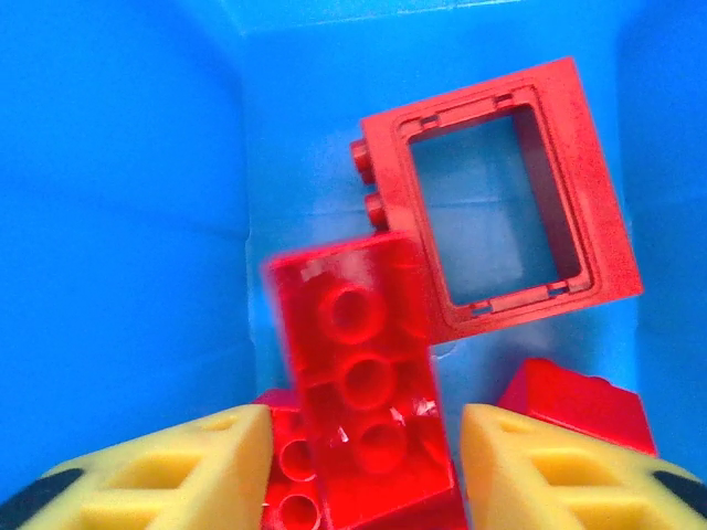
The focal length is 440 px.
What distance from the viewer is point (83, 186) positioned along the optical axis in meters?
0.082

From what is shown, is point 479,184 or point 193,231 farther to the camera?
point 479,184

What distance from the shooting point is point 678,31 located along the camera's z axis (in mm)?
111

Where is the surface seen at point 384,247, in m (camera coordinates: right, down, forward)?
(0.006, -0.004, 0.095)

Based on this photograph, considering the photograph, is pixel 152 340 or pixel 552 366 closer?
pixel 152 340

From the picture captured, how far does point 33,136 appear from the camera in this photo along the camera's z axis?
0.071 meters

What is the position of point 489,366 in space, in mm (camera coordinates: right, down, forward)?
(42, 32, 140)

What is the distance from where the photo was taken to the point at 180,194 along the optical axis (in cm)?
11.4

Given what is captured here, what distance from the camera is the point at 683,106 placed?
111 mm

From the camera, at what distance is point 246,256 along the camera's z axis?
0.150m

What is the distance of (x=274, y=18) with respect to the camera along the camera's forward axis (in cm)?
14.5

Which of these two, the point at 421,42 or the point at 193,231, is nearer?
the point at 193,231

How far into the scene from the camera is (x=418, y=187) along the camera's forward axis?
116 mm

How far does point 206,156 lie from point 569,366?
0.130m

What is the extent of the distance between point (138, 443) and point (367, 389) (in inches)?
1.80

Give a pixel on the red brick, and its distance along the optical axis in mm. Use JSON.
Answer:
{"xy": [358, 377], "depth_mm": 96}

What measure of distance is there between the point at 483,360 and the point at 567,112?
0.078 meters

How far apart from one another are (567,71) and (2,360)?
0.133 m
